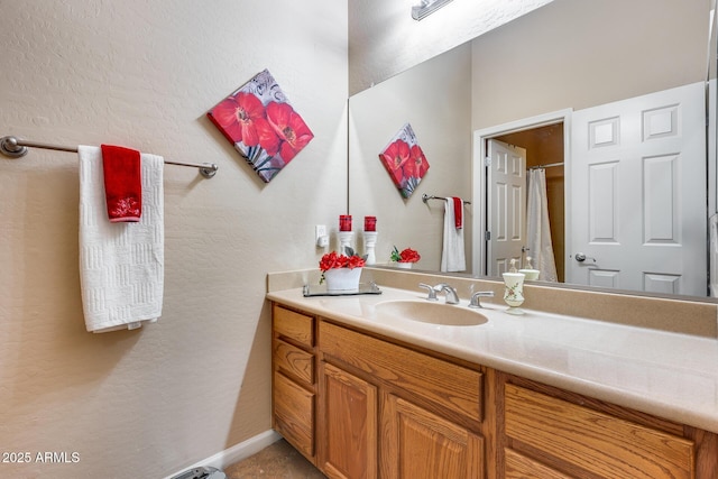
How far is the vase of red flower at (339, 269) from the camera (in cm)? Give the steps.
Opposite edges: (318, 265), (365, 265)
Real span ~ 22.3 cm
Apparent span = 365 - 318 = 47 px
Focal length ~ 330 px
Depth = focal length * real span / apparent span = 330 * 22.3 / 47 = 156.6 cm
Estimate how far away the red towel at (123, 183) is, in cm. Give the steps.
Opposite edges: (120, 146), (123, 222)
Real span ~ 26.7 cm
Apparent span = sqrt((123 - 120)**2 + (222 - 146)**2) = 76 px
Depth = focal length * real span / apparent span = 330 * 26.7 / 76 = 115.9 cm
